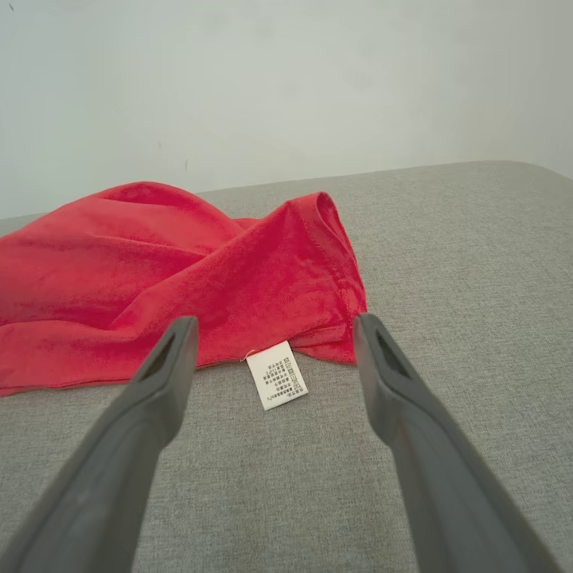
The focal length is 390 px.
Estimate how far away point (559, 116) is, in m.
0.612
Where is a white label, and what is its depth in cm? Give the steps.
Location: (277, 373)
Edges: (266, 349), (287, 402)
Apparent size = sqrt((287 - 266)^2 + (402 - 349)^2) = 57 px
Real size ≈ 3.2 cm
Distance from the camera = focal length * real size / apparent size = 390 * 3.2 / 57 = 21.9 cm
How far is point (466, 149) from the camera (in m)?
0.638
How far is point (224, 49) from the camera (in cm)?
54.5
